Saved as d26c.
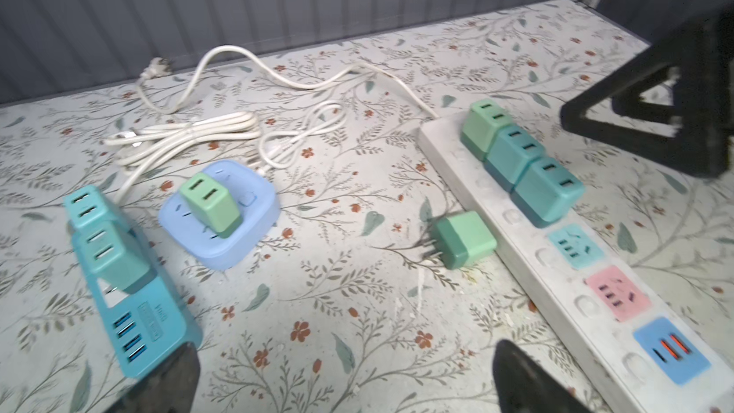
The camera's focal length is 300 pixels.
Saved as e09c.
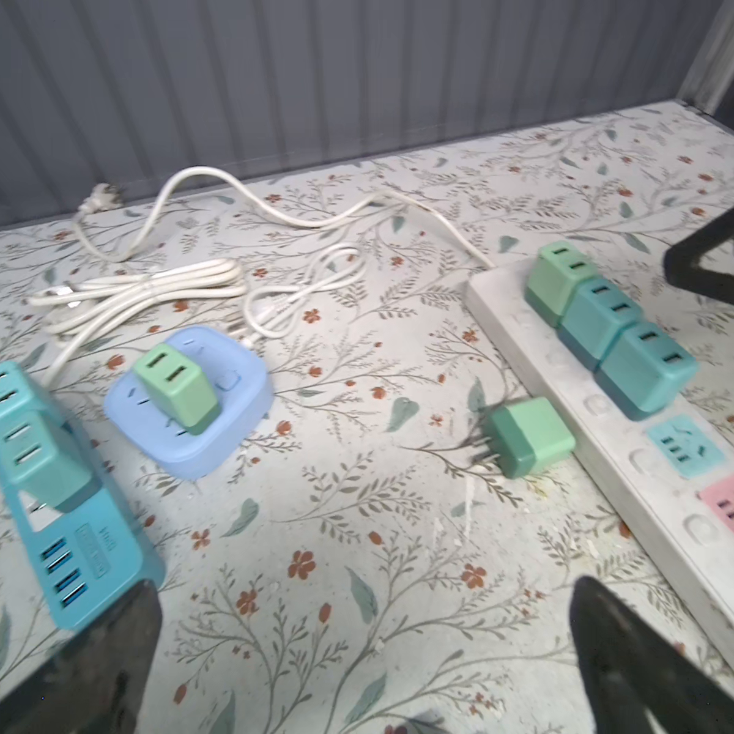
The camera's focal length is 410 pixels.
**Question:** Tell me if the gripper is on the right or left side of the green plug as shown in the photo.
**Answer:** right

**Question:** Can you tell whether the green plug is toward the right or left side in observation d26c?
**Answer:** left

